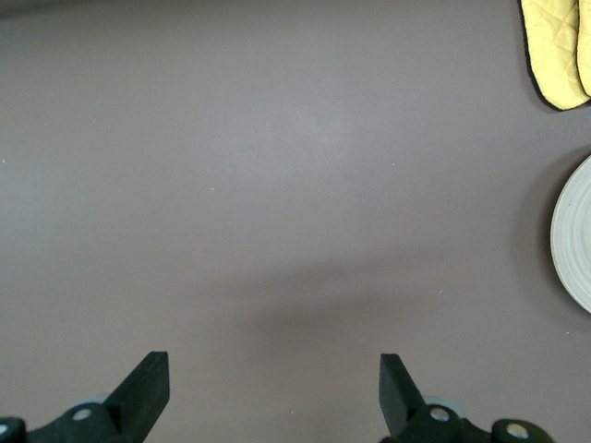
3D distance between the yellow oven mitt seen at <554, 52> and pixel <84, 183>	0.72 metres
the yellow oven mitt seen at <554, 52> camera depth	0.50 metres
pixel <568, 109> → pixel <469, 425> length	0.59 metres
